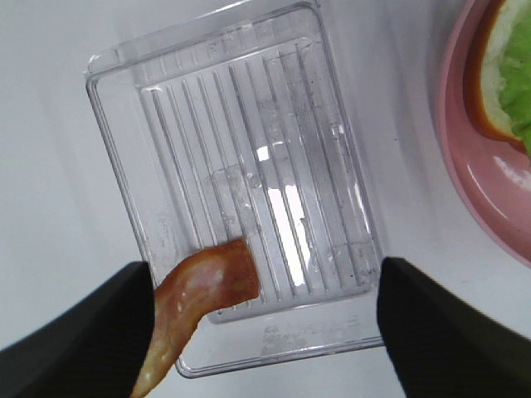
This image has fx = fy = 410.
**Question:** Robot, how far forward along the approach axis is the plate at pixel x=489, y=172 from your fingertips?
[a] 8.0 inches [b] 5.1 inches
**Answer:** [b] 5.1 inches

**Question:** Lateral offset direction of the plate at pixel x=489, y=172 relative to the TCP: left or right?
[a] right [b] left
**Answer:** [a] right

